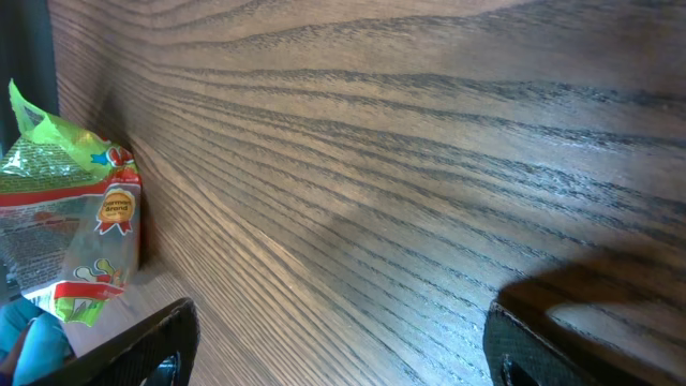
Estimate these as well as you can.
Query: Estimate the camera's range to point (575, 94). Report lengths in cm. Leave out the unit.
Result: 7.7
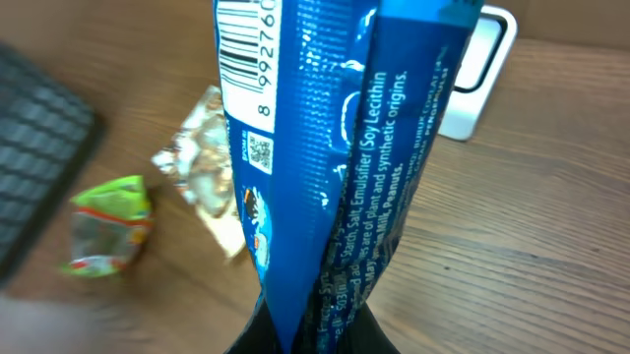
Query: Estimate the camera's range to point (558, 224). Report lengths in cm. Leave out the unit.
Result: 31.6
